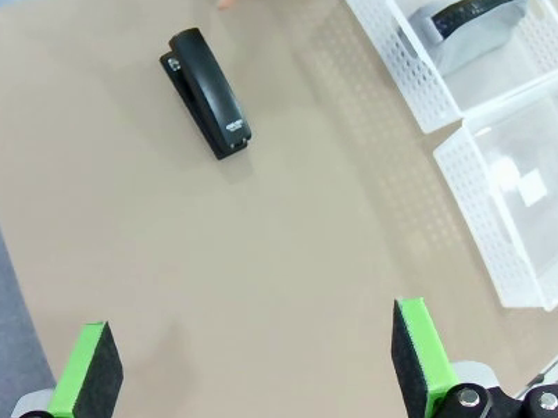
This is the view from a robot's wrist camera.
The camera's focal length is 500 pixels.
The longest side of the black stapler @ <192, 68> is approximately 118 millimetres.
